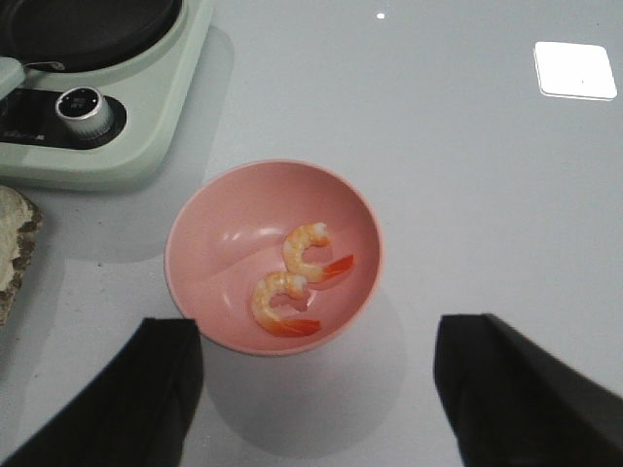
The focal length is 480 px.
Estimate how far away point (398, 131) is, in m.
0.419
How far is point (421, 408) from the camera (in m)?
0.306
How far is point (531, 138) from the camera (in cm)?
41.4
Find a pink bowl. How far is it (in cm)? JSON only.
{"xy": [228, 233], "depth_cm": 34.0}
